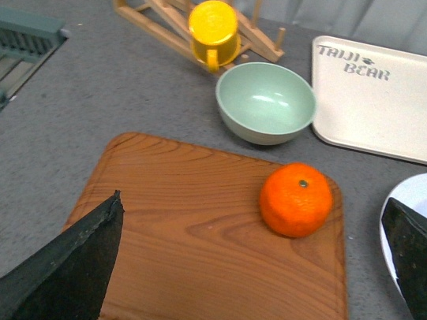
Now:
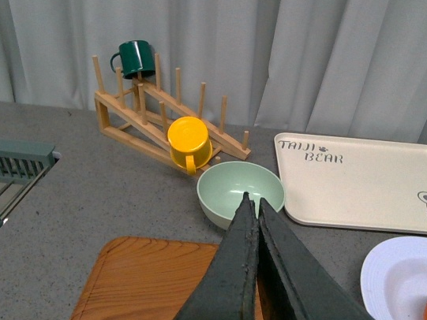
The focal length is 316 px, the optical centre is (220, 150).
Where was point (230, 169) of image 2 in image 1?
[256, 71]
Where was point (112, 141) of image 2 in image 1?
[128, 24]
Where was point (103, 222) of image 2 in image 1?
[113, 114]
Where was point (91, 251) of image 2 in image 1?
[98, 143]
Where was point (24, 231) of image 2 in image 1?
[29, 113]
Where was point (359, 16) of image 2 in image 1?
out of view
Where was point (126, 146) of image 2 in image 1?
[143, 31]
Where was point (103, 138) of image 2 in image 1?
[119, 19]
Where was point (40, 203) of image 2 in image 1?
[47, 86]
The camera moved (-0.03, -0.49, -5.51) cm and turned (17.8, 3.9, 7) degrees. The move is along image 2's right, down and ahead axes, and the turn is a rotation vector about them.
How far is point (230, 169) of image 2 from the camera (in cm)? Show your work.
In image 1: (256, 71)
Lens distortion: small
Without the rotation = (256, 71) rotated by (-17.8, -3.9, -7) degrees = (230, 168)
Shift in y = 168 - 169 = -1 px, too small to triangulate
Estimated depth: about 53.9 cm
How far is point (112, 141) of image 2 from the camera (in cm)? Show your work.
In image 1: (128, 24)
Lens distortion: small
Without the rotation = (128, 24) rotated by (-17.8, -3.9, -7) degrees = (103, 139)
Shift in x = 103 - 112 = -9 px, too small to triangulate
Estimated depth: about 67.7 cm
